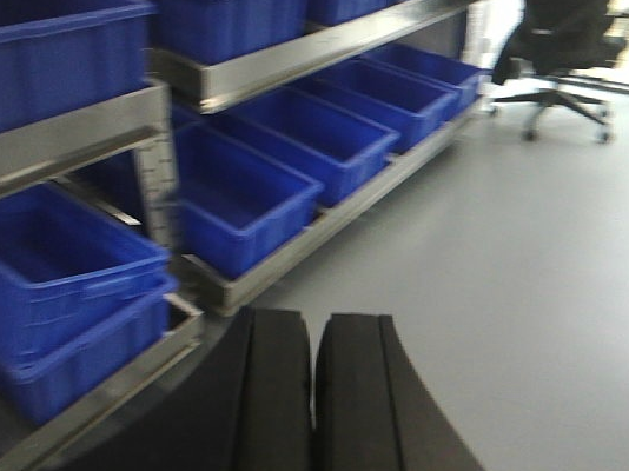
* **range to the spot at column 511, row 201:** 237 cm
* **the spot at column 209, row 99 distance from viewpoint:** 114 cm
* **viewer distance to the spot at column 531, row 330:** 176 cm
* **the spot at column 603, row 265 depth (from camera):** 205 cm
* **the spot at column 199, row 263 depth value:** 147 cm
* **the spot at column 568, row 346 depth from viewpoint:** 171 cm
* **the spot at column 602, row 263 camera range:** 206 cm
